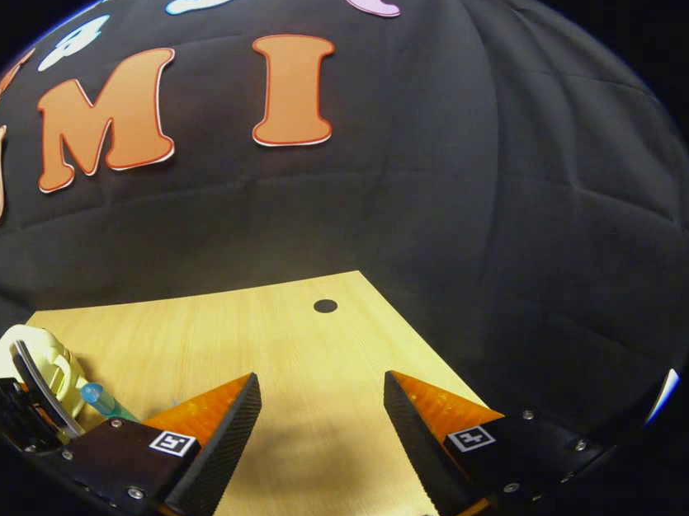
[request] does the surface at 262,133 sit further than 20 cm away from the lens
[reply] yes
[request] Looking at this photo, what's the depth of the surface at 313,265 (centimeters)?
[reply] 68.9 cm
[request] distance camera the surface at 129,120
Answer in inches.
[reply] 12.8 in
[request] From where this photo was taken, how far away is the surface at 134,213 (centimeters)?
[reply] 43.5 cm
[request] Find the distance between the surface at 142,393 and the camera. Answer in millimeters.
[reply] 294 mm
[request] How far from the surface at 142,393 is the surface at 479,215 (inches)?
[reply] 33.0 in
